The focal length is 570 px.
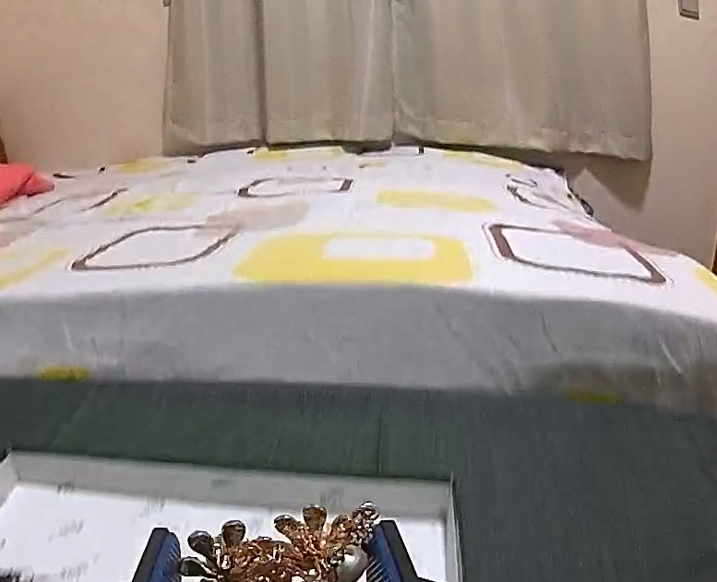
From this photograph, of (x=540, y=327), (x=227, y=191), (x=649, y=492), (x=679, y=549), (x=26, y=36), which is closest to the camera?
(x=679, y=549)

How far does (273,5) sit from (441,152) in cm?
72.2

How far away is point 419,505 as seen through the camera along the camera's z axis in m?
0.335

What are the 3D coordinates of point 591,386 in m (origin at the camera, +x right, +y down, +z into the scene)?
(0.234, 0.085, 0.525)

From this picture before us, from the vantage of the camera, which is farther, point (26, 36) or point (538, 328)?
point (26, 36)

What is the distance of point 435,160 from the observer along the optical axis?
5.236 feet

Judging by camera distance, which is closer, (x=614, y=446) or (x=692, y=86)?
(x=614, y=446)

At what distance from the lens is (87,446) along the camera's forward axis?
0.445 meters

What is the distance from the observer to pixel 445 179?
1.275 metres

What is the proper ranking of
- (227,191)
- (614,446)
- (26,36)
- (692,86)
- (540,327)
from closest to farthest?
(614,446) < (540,327) < (227,191) < (692,86) < (26,36)

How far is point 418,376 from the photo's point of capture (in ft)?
1.774

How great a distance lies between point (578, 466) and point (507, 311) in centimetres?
16.9

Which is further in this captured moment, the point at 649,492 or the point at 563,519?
the point at 649,492

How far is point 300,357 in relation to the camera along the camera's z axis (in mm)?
554

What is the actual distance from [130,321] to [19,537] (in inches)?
11.94

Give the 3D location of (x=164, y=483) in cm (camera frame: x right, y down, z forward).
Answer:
(-13.0, 12.8, 34.9)

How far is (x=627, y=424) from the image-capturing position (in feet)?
1.558

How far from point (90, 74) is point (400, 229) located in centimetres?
172.3

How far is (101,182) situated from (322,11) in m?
0.894

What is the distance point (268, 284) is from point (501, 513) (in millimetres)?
320

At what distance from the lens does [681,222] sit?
6.157ft

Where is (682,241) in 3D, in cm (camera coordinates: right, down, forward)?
(122.7, -24.3, 189.4)

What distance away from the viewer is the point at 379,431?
0.468 m
